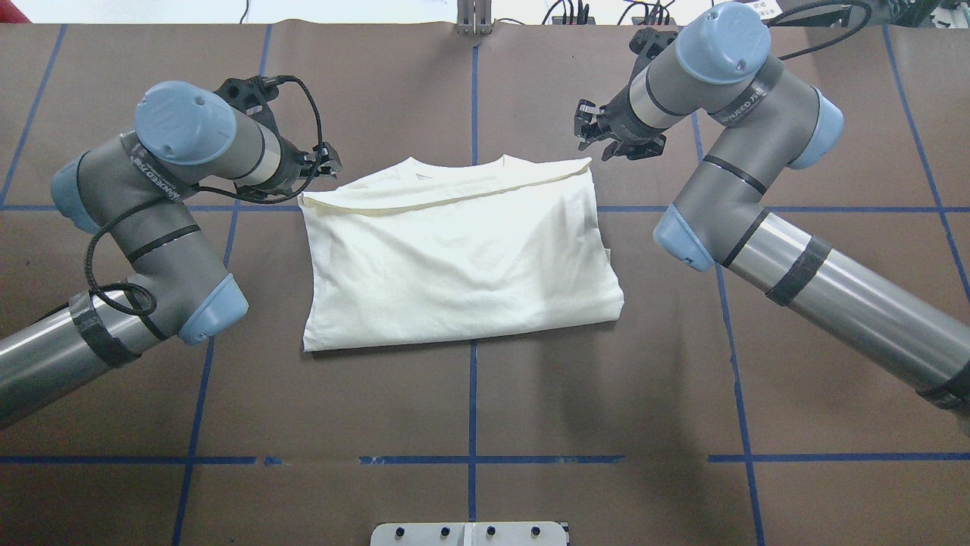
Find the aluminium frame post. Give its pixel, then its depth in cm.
(474, 17), 99.1 cm
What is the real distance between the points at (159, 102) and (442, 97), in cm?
56.4
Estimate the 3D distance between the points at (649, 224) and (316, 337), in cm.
56.6
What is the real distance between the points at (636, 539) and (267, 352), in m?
0.60
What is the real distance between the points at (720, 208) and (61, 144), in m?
1.07
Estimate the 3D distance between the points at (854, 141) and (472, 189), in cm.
69.2
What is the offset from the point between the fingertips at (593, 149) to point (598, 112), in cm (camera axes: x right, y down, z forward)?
-1.6, -2.5, -11.0
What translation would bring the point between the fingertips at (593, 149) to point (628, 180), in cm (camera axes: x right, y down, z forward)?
8.2, 2.9, 10.3
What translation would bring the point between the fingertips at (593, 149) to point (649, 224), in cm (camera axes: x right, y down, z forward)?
10.7, 11.0, 7.0
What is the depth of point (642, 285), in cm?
85.4
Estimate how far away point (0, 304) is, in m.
0.82
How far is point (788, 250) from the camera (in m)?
0.53
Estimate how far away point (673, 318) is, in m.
0.83
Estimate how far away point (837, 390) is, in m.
0.80
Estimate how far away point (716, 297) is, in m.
0.85
